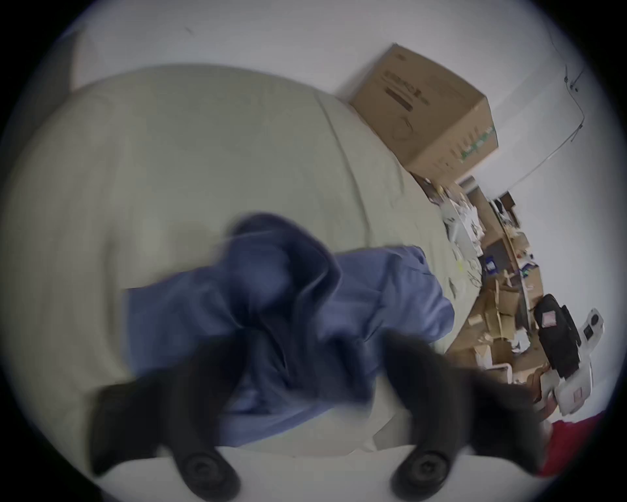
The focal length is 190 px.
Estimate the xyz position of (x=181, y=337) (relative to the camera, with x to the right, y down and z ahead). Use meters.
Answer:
(-0.107, 0.069, 0.115)

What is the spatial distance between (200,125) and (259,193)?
159 mm

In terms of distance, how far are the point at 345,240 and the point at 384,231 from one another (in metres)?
0.121

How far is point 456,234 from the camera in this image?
1.900 feet

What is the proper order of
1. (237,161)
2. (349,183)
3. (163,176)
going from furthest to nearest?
(349,183)
(237,161)
(163,176)

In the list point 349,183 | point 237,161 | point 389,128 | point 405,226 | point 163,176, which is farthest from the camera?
point 389,128

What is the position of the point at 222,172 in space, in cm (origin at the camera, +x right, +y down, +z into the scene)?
(-11.5, -10.0, 20.1)

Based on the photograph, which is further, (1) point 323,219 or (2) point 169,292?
(1) point 323,219

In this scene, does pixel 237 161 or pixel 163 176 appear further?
pixel 237 161

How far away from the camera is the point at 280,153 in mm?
270

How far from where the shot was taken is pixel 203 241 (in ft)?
0.537

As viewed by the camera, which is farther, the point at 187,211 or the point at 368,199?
the point at 368,199

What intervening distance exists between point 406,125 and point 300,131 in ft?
1.775

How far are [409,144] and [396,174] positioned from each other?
19.9cm

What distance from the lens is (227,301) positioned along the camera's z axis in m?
0.141

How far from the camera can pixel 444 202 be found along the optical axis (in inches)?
25.42

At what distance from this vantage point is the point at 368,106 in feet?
2.269

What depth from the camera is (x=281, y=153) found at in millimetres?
271

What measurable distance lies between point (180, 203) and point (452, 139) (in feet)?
2.976

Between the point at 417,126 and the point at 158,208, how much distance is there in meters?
0.821

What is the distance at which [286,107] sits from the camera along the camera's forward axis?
0.345m

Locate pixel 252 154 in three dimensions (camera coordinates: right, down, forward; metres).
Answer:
(-0.090, -0.143, 0.238)

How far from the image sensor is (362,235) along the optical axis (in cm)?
30.3
